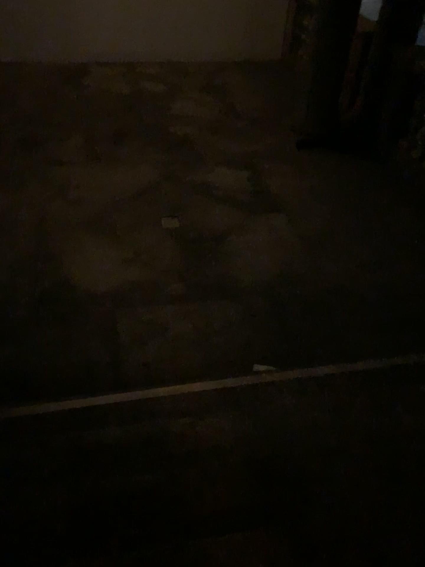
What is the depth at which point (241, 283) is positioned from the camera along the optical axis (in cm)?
329

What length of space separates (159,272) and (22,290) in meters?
0.92

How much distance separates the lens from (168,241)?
3625 mm

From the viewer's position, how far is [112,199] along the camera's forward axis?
4047mm

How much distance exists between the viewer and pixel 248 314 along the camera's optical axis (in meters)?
3.05

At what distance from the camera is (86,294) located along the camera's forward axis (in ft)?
10.2

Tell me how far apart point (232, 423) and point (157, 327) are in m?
0.99

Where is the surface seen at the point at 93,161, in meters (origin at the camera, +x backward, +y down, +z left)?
(-4.56, -1.13, 1.16)

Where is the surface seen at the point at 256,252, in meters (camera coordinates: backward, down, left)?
(-3.57, -0.19, -0.34)

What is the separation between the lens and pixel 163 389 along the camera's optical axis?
2445mm

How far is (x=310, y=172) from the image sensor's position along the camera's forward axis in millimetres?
4629

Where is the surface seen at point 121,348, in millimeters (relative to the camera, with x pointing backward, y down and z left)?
(-2768, 416, 532)

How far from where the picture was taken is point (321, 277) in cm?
340

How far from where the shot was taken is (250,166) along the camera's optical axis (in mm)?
4668

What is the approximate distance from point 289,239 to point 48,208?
2.00 metres
